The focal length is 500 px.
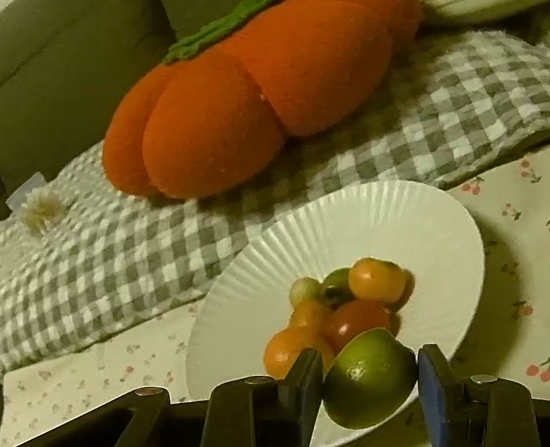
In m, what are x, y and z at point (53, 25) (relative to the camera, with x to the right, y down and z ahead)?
(-0.494, -0.419, 0.951)

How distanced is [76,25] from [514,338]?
3.270 ft

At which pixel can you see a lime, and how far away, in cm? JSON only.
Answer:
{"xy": [369, 378], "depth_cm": 12.5}

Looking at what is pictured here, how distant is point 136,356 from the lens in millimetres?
455

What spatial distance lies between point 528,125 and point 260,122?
20.5cm

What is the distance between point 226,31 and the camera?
1.503 feet

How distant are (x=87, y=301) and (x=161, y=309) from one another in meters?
0.101

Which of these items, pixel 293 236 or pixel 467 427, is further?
pixel 293 236

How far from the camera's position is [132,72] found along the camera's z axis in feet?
3.020

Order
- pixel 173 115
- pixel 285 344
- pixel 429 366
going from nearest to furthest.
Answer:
1. pixel 429 366
2. pixel 285 344
3. pixel 173 115

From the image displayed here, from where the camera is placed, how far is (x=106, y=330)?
48.8cm

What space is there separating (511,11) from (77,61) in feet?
2.710

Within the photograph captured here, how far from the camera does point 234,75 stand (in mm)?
401

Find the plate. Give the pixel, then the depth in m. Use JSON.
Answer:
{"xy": [438, 237], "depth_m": 0.302}

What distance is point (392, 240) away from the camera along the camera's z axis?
339 mm

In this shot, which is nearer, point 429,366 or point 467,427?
point 467,427

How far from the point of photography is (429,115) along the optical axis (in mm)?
393

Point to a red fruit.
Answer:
(361,320)

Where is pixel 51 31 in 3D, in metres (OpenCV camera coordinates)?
(-0.499, -0.408, 0.954)

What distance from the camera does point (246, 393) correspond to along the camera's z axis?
0.306 feet
